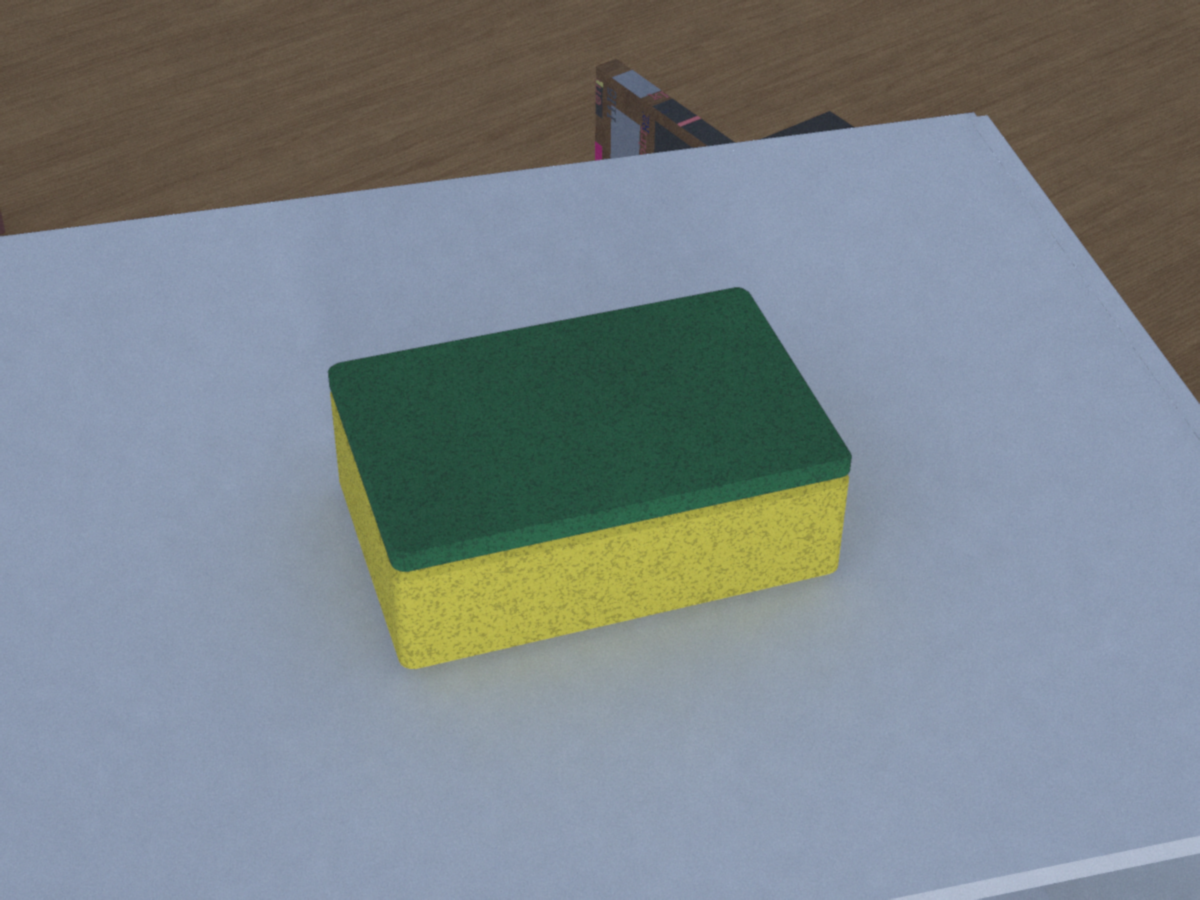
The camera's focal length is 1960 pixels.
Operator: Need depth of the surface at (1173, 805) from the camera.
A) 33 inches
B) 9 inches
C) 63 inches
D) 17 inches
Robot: D
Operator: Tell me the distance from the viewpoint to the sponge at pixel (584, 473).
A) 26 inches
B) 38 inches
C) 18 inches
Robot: C
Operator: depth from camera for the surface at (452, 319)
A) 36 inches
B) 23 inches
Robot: B
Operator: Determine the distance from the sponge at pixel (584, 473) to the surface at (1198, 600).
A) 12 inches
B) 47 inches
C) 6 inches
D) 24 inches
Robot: C
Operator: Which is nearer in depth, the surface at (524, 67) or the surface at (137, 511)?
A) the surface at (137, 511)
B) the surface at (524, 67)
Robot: A
